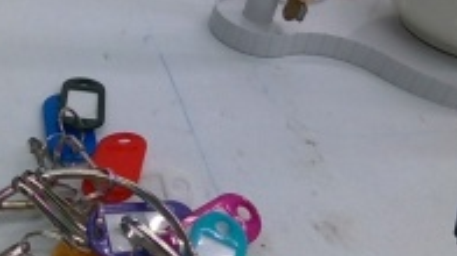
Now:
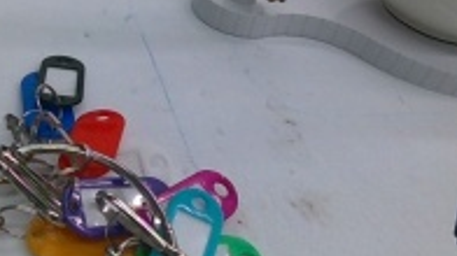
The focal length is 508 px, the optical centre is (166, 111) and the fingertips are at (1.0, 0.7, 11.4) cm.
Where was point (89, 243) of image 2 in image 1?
out of view
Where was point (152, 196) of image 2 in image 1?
[175, 219]
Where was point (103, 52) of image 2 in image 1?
[123, 73]
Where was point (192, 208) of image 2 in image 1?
[216, 231]
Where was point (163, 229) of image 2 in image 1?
[188, 254]
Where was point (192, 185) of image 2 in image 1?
[215, 208]
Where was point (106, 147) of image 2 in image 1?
[128, 171]
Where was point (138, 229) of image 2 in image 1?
[163, 254]
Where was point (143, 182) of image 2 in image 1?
[166, 206]
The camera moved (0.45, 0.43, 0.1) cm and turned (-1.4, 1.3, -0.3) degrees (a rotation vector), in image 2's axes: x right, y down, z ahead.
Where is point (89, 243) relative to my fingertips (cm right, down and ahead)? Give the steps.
Match in image 1: out of view, so can't triangulate
Depth ~ 18.0 cm
Right of the camera = (x - centre x) * depth / focal length = (89 - 166) * 18.0 / 508 = -2.7 cm
Down from the camera = (y - centre y) * depth / focal length = (243 - 111) * 18.0 / 508 = 4.7 cm
Offset = (right, down, depth) - fingertips = (-2.7, 4.7, 18.0) - (1.0, 0.7, 11.4) = (-3.7, 4.0, 6.6) cm
Between the fingers? no
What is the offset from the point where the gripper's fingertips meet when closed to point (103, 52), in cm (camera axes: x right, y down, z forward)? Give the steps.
Match in image 1: (123, 73)
Lens distortion: small
With the camera's turn undone = (123, 73) rotated by (1.4, -1.3, 0.3) degrees = (111, 60)
Disparity in x = 111 - 103 = 8 px, too small to triangulate
Depth ~ 27.9 cm
Right of the camera = (x - centre x) * depth / focal length = (103 - 166) * 27.9 / 508 = -3.5 cm
Down from the camera = (y - centre y) * depth / focal length = (52 - 111) * 27.9 / 508 = -3.2 cm
Offset = (right, down, depth) - fingertips = (-3.5, -3.2, 27.9) - (1.0, 0.7, 11.4) = (-4.5, -3.9, 16.5) cm
Between the fingers? no
